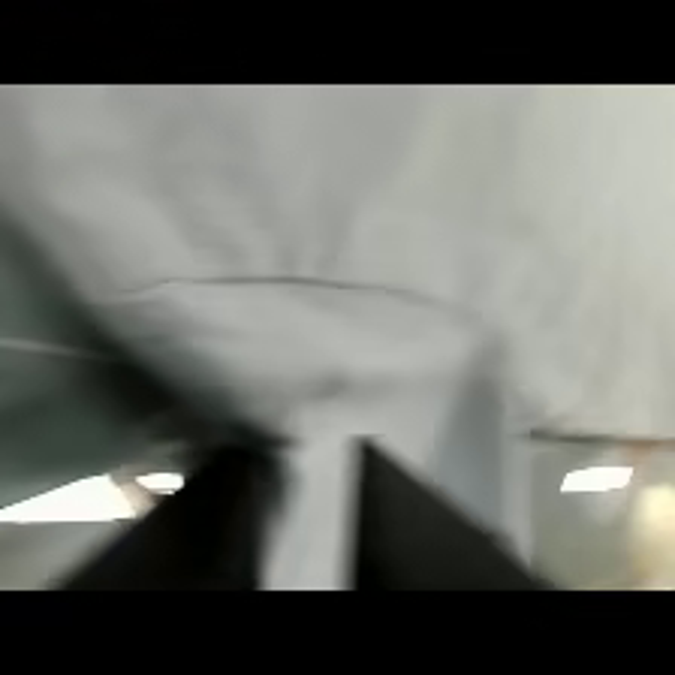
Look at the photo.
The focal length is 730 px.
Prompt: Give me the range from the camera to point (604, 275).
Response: 29.9 cm or so.

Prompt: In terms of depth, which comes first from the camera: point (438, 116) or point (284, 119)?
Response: Point (284, 119) sits closer.

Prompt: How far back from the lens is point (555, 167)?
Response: 23.7 cm or so.

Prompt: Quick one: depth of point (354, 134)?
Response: 16.9 cm from the camera.

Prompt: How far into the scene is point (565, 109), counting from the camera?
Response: Approximately 22.7 cm.

